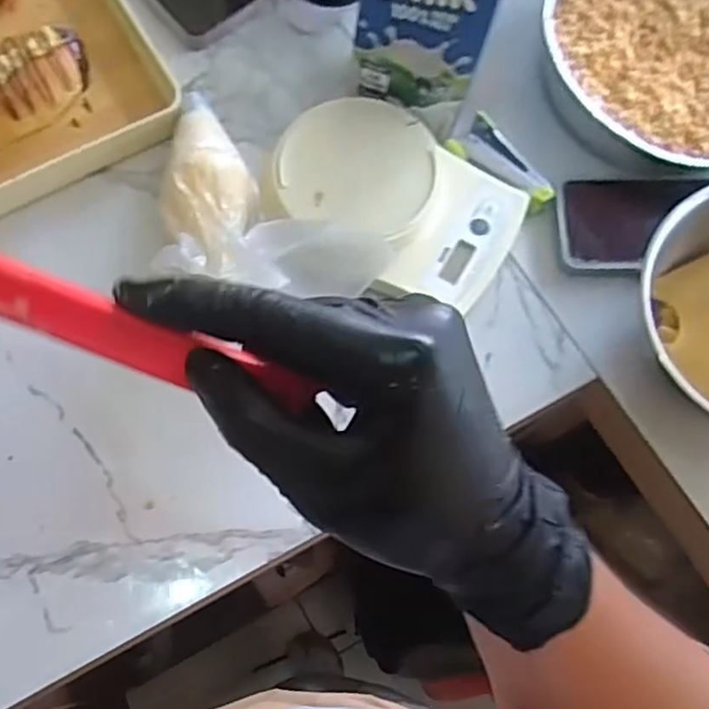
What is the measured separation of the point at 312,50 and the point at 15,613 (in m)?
0.520

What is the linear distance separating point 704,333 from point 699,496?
0.375 ft

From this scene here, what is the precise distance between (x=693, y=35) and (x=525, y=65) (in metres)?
0.141

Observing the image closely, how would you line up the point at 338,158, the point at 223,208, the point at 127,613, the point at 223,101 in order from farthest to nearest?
the point at 223,101
the point at 338,158
the point at 223,208
the point at 127,613

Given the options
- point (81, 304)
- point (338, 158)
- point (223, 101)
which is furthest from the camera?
point (223, 101)

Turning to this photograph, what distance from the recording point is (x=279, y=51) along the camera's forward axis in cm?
64.1

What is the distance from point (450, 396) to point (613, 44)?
0.557 meters

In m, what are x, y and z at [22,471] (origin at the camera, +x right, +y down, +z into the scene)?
(-0.249, 0.088, 0.458)

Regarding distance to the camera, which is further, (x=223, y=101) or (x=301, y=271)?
(x=223, y=101)

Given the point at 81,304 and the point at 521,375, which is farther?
the point at 521,375

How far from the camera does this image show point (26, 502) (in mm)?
450

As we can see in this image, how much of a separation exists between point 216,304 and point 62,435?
0.343 meters

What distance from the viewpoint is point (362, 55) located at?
56.6 cm

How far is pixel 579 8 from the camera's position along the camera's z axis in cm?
67.3

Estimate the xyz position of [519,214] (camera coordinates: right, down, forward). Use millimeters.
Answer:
(115, -94, 576)

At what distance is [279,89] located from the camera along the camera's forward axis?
62.4 cm

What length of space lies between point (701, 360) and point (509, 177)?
19.9 cm

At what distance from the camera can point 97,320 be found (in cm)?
19.7

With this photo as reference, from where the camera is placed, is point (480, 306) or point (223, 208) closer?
point (223, 208)

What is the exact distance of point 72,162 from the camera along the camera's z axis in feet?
1.815

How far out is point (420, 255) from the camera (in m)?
0.548

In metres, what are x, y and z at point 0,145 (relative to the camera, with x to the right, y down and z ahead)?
(-0.295, -0.165, 0.556)

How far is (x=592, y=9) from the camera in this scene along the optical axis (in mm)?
671
